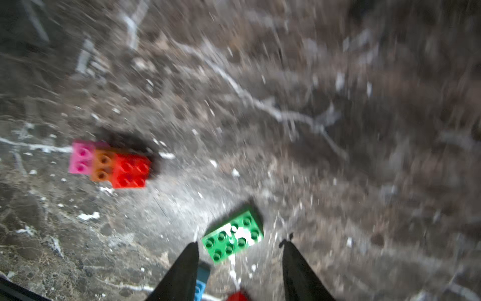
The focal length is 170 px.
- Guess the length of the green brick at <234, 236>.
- Around 6.6 centimeters, longest side.
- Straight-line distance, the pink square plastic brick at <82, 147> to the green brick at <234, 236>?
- Roughly 18.7 centimeters.
